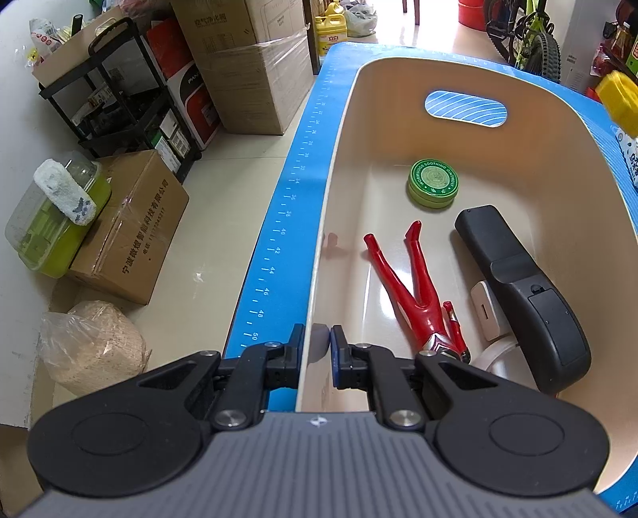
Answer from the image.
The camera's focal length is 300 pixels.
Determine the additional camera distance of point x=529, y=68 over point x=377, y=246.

Estimated 11.8 in.

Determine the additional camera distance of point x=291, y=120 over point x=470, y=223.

Estimated 31.1 in.

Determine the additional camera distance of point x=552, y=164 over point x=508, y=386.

Estimated 5.6 in.

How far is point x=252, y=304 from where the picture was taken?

The camera is 9.7 in from point x=252, y=304.

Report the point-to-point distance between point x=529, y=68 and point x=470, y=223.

29.8 in or so.

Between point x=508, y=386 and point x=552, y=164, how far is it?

About 9.9 in, straight-line.

